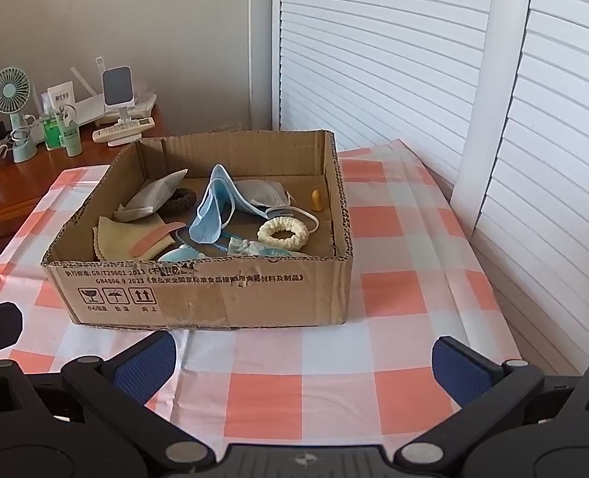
### Say whether the spot at (255, 259) is located less than 0.1 metres from the camera that shot this.
No.

### How far is the spot at (264, 278) from where the picture was taken in metres?
Its depth is about 0.283 metres.

### For this image, determine the depth of the spot at (55, 136). I need it in metres.
Estimated at 0.721 metres.

### I'm trying to figure out how much farther back the spot at (168, 115) is than the spot at (581, 452). Any idea in metres?
It's 0.973 metres deeper.

### whats closer to the camera the spot at (83, 312) or the spot at (19, 429)
The closer one is the spot at (19, 429).

### Roughly how far is the spot at (581, 452) from the spot at (255, 259) in the actual scene in metres?
Roughly 0.237 metres.

